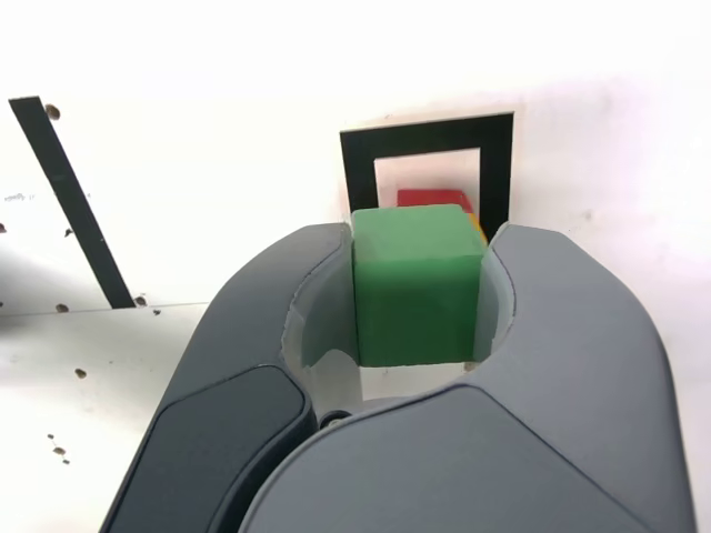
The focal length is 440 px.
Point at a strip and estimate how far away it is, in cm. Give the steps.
Location: (72, 201)
Endpoints: (23, 99), (126, 307)
Span in the image = sqrt((126 - 23)**2 + (307 - 99)**2) = 232 px
Actual span ~ 14.8 cm
Depth = focal length * actual span / span in the image = 440 * 14.8 / 232 = 28.1 cm
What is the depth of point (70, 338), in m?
0.341
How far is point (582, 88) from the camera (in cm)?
23.0
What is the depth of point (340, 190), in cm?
26.7
